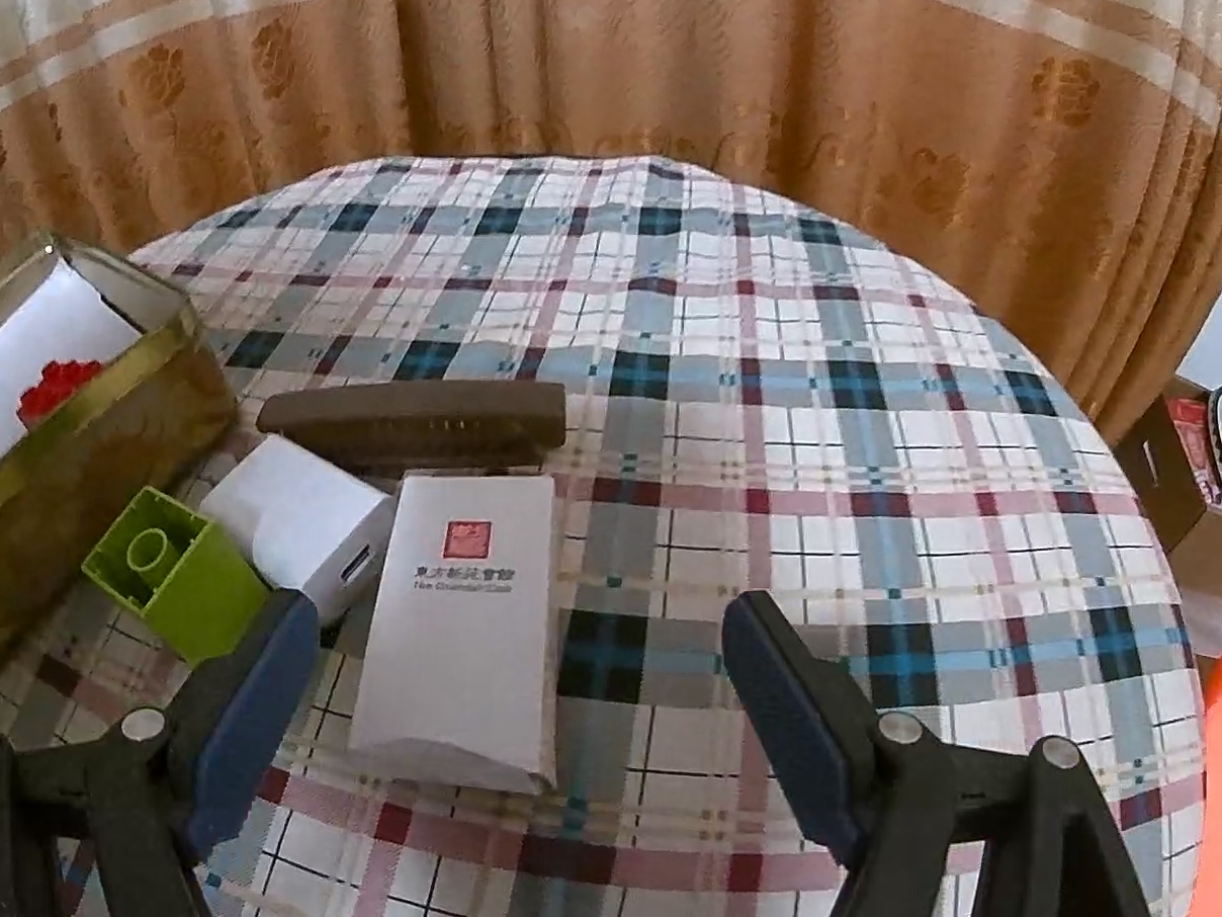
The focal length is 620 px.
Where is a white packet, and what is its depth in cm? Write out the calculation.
Location: (466, 613)
Edge pixels: (370, 629), (557, 634)
Span in the image = sqrt((557 - 370)^2 + (634 - 629)^2) = 187 px
Physical span: about 4.3 cm
Depth = focal length * physical span / span in the image = 620 * 4.3 / 187 = 14.3 cm
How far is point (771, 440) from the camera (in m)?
0.195
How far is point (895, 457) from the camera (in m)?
0.181
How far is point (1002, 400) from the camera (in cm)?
18.6
